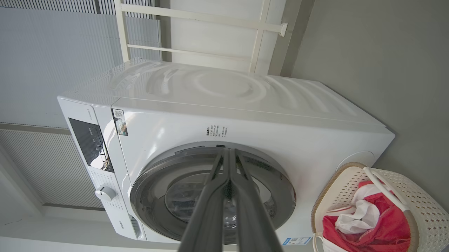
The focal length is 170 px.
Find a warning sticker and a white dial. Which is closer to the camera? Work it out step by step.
Warning sticker: pixel (217, 130), depth ≈ 41.1 cm
White dial: pixel (105, 193), depth ≈ 53.4 cm
Comparison: 41.1 < 53.4
Closer to the camera: warning sticker
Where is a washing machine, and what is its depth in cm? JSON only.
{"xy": [158, 114], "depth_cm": 39.0}
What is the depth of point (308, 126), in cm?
41.0
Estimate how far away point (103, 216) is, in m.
1.923
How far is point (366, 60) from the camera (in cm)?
53.6
